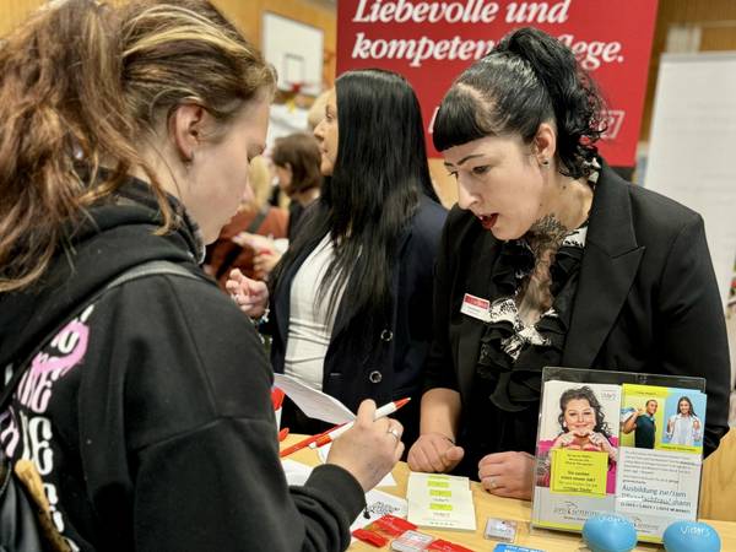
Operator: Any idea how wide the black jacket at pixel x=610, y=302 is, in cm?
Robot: roughly 39.0 cm
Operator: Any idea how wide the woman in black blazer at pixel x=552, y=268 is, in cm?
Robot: roughly 37.9 cm
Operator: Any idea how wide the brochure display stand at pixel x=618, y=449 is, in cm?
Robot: roughly 21.4 cm
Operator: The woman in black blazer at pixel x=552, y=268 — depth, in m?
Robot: roughly 1.398 m
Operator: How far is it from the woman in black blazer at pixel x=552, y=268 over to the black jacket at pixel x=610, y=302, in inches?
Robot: roughly 4.2 in
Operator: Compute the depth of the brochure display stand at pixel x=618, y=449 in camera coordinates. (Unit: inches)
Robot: roughly 47.7 in
